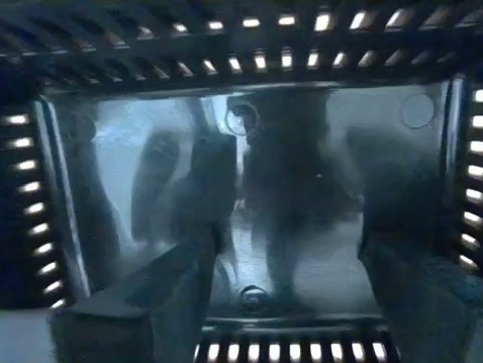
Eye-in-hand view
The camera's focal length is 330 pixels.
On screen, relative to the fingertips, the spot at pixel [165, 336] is lower.
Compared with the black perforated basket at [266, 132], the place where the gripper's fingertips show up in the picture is lower.
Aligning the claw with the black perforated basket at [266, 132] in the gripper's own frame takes 1.0 centimeters left and 3.3 centimeters up.
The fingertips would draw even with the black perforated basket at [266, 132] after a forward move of 1.0 centimeters.
